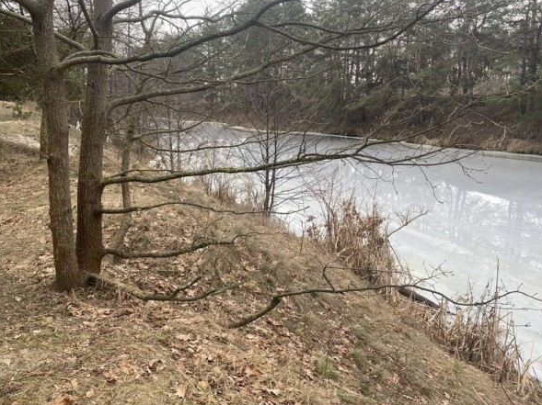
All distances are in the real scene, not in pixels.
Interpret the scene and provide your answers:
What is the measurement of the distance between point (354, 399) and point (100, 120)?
129 inches

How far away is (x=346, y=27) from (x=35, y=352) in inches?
128

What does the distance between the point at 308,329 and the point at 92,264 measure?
2707mm

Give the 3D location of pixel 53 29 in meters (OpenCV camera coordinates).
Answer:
(-1.69, -1.35, 3.13)

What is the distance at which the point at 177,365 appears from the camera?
3030 mm

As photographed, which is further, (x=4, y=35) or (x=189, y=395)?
(x=4, y=35)

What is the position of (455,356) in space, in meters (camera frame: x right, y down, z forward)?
(2.43, 2.04, 5.38)

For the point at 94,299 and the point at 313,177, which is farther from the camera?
the point at 313,177

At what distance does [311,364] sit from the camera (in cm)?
405

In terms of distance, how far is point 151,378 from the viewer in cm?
279

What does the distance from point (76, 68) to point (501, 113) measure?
2725 cm

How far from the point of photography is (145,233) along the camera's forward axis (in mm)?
5422

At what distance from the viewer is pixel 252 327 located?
4521 mm

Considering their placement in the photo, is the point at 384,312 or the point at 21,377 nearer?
the point at 21,377

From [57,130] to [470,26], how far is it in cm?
314

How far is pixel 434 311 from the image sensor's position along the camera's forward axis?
6.26 m

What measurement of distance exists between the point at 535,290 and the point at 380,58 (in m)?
4.45

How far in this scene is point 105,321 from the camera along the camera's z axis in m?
3.34

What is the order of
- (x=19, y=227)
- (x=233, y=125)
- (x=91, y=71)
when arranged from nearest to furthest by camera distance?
(x=91, y=71)
(x=19, y=227)
(x=233, y=125)

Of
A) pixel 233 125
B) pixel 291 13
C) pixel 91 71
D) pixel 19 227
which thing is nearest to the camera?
pixel 91 71

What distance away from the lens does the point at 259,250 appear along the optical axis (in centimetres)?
641

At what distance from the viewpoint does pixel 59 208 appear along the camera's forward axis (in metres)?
3.21

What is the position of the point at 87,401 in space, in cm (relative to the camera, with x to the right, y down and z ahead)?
(-112, 123, 245)
